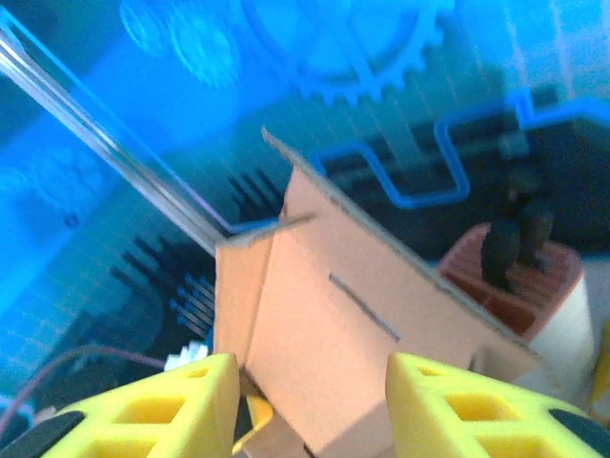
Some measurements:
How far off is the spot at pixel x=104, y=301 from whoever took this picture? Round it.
80 centimetres
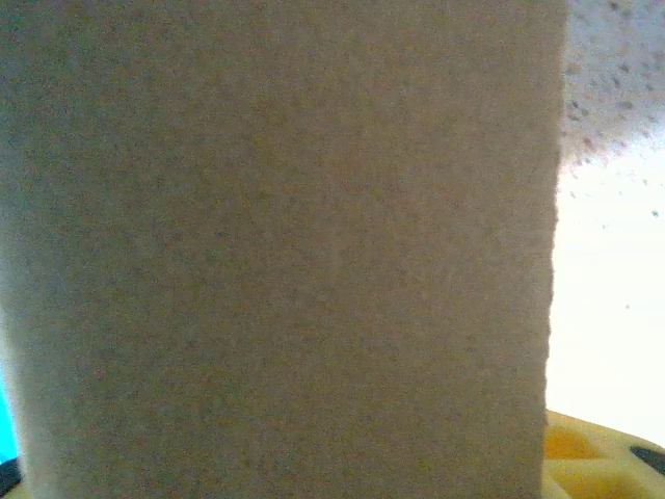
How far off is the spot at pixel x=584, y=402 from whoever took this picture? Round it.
23 centimetres
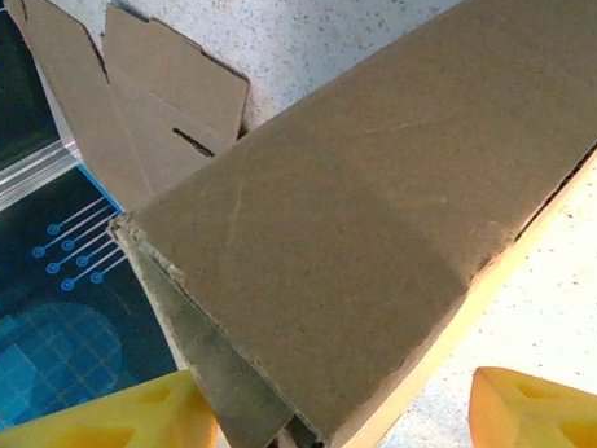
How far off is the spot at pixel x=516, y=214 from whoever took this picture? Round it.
9 centimetres
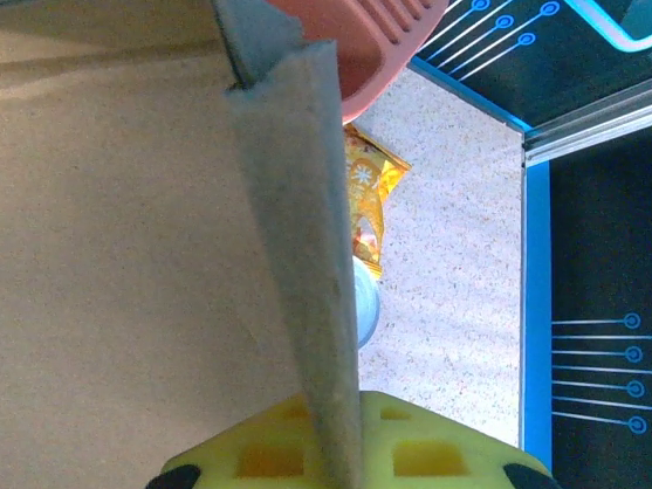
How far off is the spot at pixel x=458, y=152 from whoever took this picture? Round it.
52 centimetres
